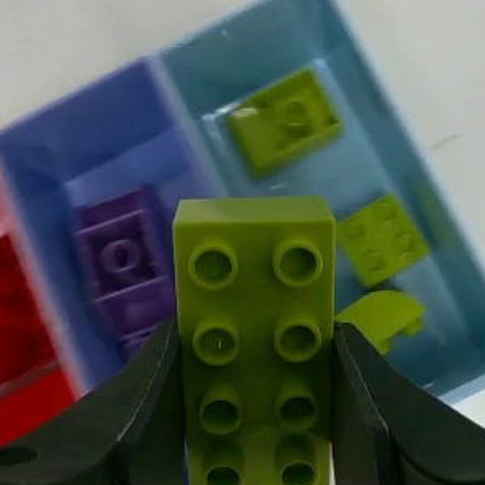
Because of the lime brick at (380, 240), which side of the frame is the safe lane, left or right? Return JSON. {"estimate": "left"}
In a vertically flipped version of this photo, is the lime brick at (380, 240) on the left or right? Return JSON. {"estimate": "right"}
